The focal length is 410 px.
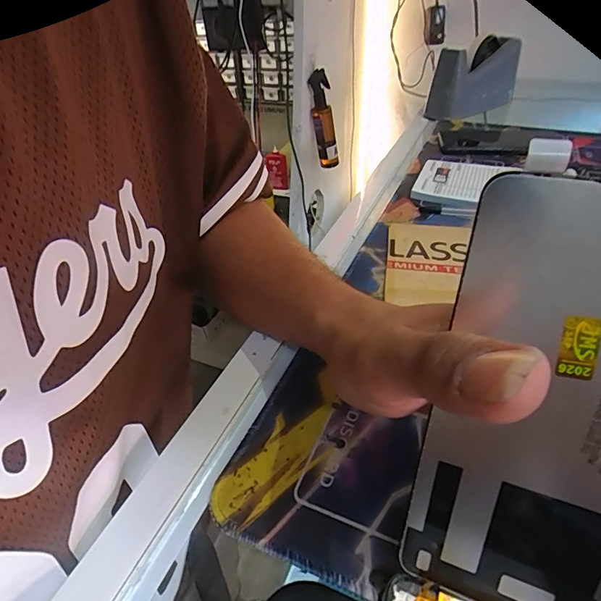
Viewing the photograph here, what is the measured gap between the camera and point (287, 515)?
0.659ft

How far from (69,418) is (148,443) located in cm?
8.2

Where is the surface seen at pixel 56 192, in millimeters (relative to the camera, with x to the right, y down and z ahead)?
(-92, -41, 156)

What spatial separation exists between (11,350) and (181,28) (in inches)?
6.88

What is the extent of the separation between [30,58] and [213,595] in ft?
1.593

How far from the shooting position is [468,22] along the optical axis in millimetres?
700

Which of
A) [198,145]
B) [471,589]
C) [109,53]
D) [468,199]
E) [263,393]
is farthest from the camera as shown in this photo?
[468,199]

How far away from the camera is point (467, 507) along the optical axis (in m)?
0.153

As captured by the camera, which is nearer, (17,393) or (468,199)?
(17,393)

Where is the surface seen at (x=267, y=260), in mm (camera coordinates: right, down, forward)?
(-23, -27, 281)

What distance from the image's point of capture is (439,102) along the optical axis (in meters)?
0.604

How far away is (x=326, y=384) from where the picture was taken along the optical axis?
0.263 metres

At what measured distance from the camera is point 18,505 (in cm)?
17.7

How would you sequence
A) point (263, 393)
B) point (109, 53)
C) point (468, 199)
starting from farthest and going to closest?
point (468, 199) > point (263, 393) > point (109, 53)

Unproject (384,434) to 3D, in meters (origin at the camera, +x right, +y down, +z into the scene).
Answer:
(0.048, 0.076, 0.234)

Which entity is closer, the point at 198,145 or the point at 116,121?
the point at 116,121

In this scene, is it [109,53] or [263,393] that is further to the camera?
[263,393]

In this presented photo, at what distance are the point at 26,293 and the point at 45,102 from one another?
7.1 centimetres

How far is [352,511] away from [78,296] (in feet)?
0.525

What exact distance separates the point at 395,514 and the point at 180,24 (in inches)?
10.50

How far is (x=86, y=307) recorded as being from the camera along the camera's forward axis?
17.4 centimetres

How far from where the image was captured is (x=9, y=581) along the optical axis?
0.180m

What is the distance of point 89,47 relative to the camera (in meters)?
0.176
